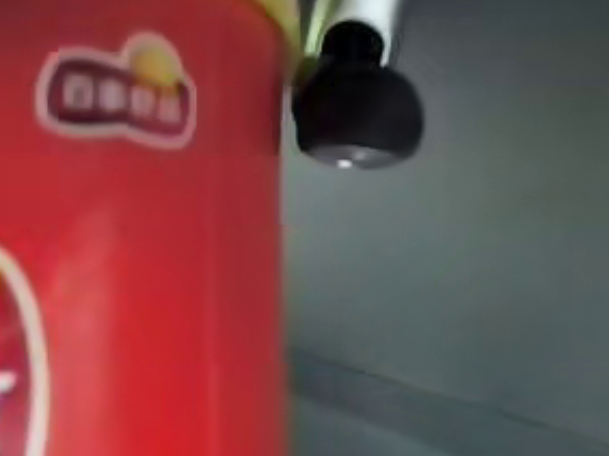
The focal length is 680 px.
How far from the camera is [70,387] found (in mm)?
60

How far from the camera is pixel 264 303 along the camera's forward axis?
79 millimetres

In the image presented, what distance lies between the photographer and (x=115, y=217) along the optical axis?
0.063m

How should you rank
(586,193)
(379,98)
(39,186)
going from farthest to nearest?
(586,193) → (379,98) → (39,186)

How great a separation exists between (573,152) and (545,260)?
0.165 ft

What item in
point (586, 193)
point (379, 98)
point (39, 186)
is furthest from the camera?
point (586, 193)

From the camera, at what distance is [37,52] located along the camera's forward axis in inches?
2.36

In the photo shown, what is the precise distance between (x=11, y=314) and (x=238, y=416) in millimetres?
27

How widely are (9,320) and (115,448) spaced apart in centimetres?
1.6

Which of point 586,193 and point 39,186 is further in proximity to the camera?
point 586,193

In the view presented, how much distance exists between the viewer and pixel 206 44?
2.81 inches

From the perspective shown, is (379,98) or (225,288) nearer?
(225,288)

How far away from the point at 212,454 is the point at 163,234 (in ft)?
0.075

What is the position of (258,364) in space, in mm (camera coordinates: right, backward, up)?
(-5, -77, -15)

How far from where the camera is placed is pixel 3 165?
0.191 feet

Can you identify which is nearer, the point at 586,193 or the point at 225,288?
the point at 225,288

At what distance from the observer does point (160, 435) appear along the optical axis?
65mm

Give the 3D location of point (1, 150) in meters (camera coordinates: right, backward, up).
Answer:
(-0.027, -0.058, 0.007)

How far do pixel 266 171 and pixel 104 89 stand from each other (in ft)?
0.080

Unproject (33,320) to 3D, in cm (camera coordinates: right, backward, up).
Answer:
(-2.4, -5.8, -0.8)

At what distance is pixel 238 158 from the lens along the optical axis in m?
0.076

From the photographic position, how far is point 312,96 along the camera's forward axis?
108 mm
